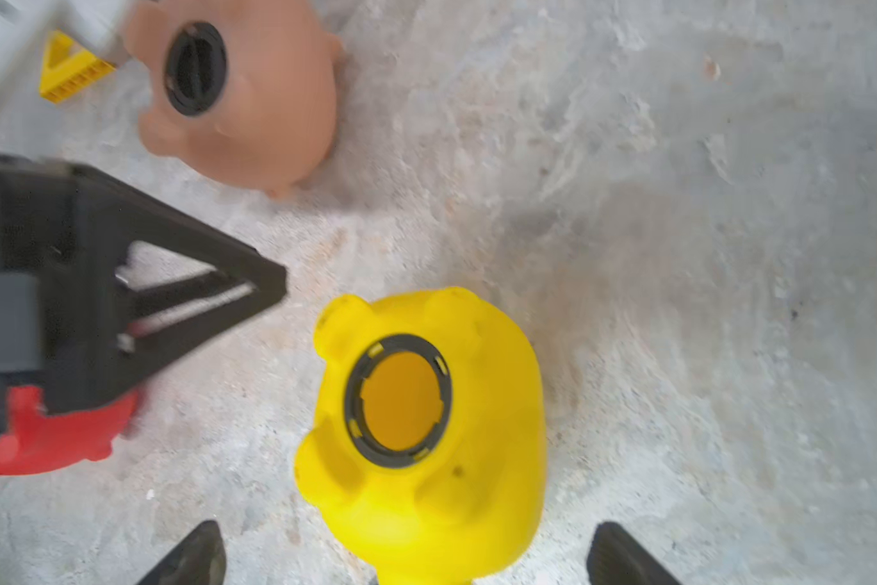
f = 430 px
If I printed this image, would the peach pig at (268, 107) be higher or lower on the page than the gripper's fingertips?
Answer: higher
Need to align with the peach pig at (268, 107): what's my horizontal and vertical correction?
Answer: left: 73mm and up: 69mm
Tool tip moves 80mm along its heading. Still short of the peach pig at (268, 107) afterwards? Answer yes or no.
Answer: yes
